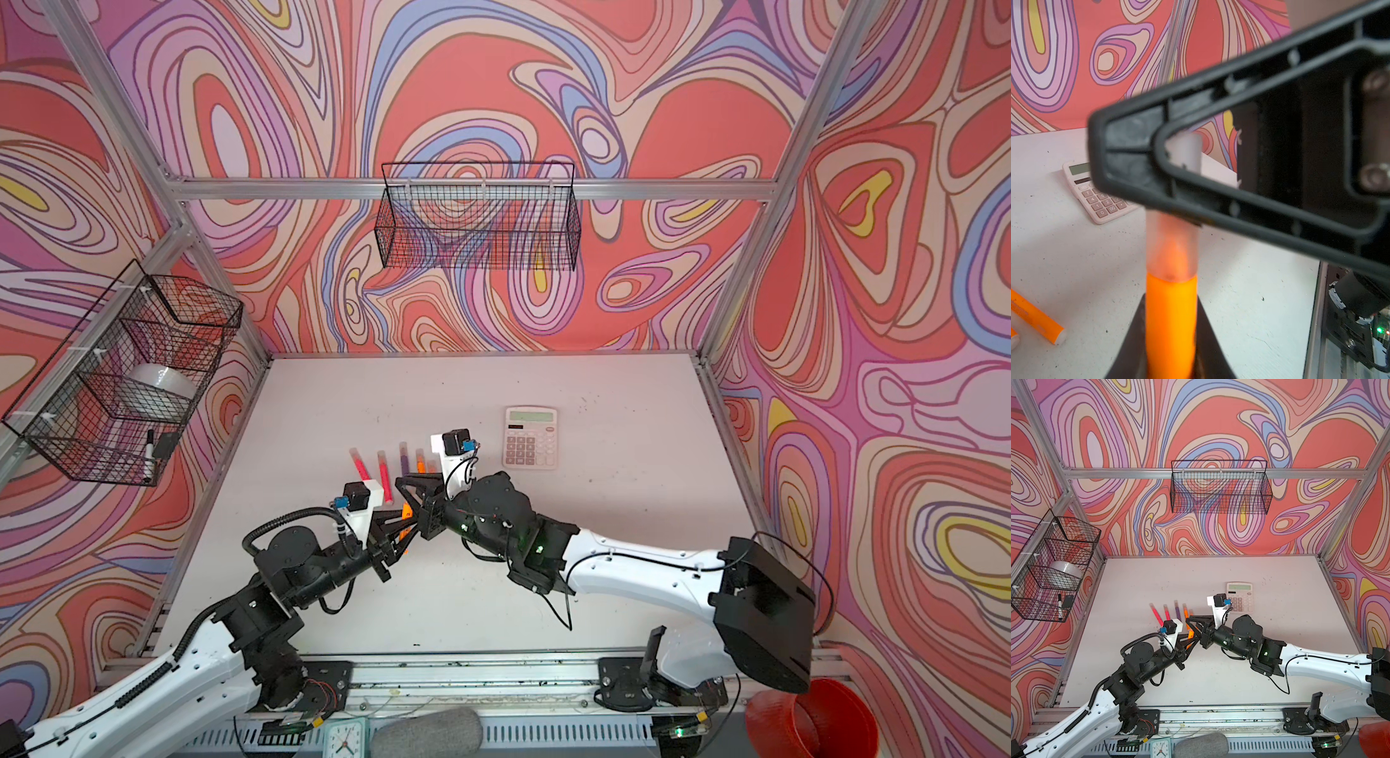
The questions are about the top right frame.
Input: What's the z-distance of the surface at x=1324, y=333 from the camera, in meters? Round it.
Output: 0.38 metres
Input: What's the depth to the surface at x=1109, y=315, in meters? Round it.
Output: 0.26 metres
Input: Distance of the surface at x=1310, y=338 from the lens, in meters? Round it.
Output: 0.36 metres
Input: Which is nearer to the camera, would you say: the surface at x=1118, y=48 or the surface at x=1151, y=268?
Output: The surface at x=1151, y=268
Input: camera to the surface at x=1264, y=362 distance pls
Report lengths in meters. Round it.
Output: 0.30 metres
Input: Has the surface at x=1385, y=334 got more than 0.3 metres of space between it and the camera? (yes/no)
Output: Yes
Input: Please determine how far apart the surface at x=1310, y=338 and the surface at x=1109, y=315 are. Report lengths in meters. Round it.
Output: 0.31 metres
